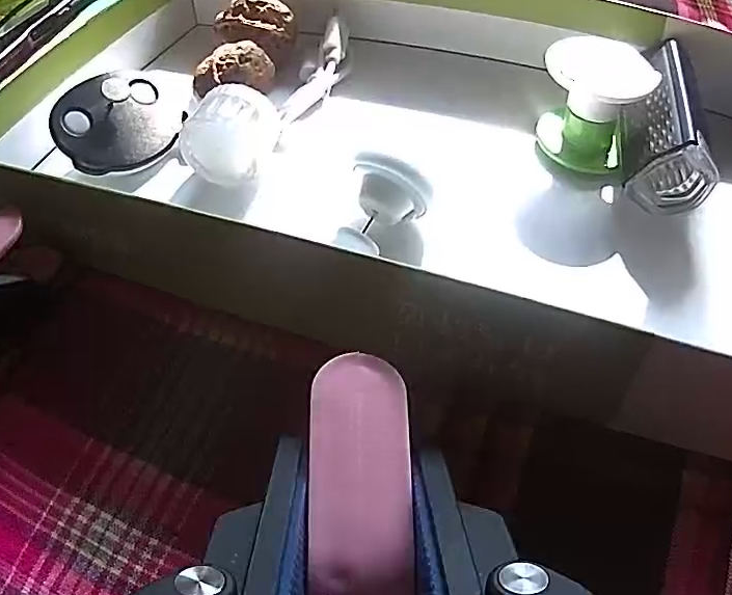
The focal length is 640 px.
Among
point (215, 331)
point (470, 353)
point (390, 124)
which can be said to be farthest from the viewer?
point (390, 124)

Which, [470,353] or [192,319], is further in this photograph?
[192,319]

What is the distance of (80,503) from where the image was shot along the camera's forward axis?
0.429ft

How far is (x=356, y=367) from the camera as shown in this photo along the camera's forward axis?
0.117 metres

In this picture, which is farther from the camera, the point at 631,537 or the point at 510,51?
the point at 510,51

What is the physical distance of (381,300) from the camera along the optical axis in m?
0.129

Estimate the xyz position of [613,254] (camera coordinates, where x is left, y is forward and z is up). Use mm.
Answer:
(-68, 166, 12)

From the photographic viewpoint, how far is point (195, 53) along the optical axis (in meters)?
0.249

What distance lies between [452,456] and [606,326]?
4.6 centimetres

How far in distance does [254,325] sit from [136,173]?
0.079 meters

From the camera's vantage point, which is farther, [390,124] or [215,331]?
[390,124]

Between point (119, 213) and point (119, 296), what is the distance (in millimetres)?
34

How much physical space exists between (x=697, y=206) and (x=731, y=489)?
85 mm

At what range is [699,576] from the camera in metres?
0.112

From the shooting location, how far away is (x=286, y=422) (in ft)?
0.468

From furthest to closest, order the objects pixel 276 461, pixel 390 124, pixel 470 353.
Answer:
1. pixel 390 124
2. pixel 470 353
3. pixel 276 461

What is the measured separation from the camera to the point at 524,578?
0.078m

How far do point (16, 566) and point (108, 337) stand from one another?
0.066m

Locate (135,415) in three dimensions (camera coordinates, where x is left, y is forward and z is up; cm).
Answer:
(5.6, 14.6, -2.9)

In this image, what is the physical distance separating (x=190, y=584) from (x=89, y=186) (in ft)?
0.331

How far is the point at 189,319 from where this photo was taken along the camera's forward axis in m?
0.162

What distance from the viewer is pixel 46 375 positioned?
0.505ft

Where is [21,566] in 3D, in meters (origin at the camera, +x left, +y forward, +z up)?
(0.078, 0.120, -0.061)
